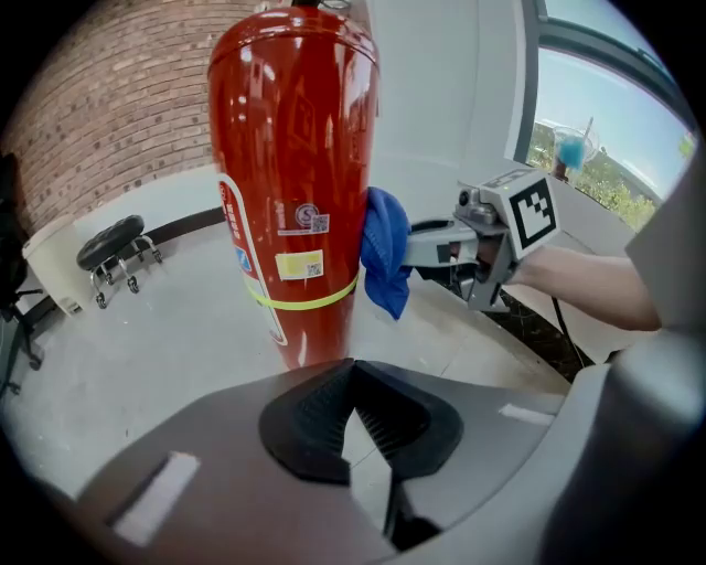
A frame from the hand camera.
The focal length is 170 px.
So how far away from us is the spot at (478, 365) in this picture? 29.6 centimeters
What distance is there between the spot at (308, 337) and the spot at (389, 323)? 25.2 centimeters
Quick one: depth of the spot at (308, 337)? 17.7 centimeters
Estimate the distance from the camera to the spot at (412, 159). 42.5 centimeters
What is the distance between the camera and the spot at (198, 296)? 38.4 centimeters
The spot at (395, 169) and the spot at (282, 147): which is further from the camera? The spot at (395, 169)
